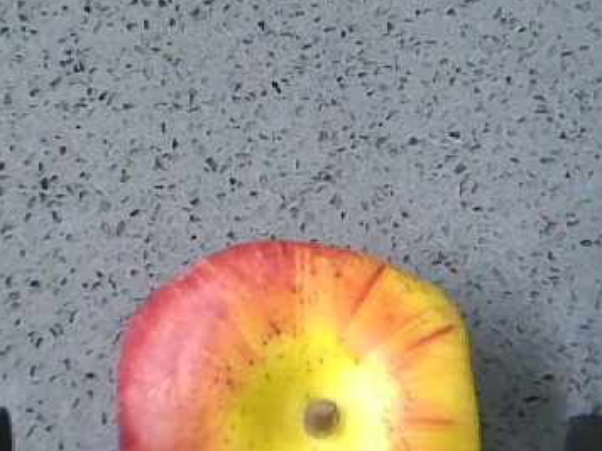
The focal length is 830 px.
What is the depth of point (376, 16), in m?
0.220
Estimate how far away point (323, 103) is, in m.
0.214
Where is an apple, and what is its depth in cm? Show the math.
Location: (298, 416)
Edges: (119, 429), (477, 429)
Size in the image = 477 - 119 = 358 px
Physical size ≈ 5.9 cm
Depth = focal length · physical size / size in the image = 830 · 5.9 / 358 = 13.7 cm
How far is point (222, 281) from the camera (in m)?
0.143
